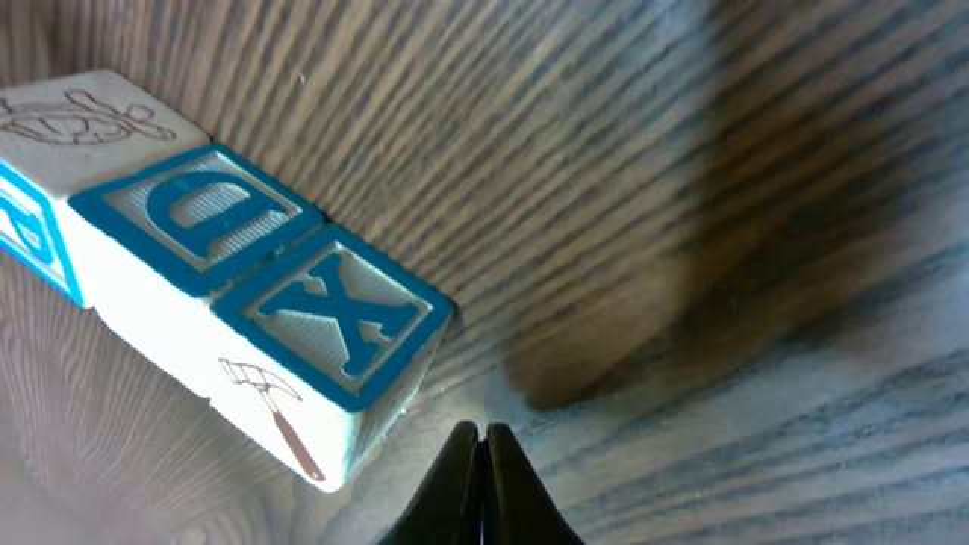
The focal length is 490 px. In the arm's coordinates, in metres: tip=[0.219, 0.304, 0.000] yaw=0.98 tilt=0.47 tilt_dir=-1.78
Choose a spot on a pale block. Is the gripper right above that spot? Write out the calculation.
Pale block: at (88, 129)
Going straight down, the gripper lands at: (501, 411)
Offset right in the image ≈ -0.076 m
Offset up in the image ≈ 0.054 m
Image right, in the arm's axes = (cos(yaw), sin(yaw)) = (cos(0.98), sin(0.98)) = (0.557, 0.830)
Image up, in the arm's axes = (-sin(yaw), cos(yaw)) = (-0.830, 0.557)
Move = offset right * image right + offset up * image up = -0.076 * (0.557, 0.830) + 0.054 * (-0.830, 0.557) = (-0.087, -0.033) m
Target = tip + move = (0.219, 0.304) + (-0.087, -0.033) = (0.132, 0.271) m
Length of the move = sqrt((-0.087)^2 + (-0.033)^2) = 0.093 m
Lined up (within 0.02 m)? 0.093 >= 0.02, so no
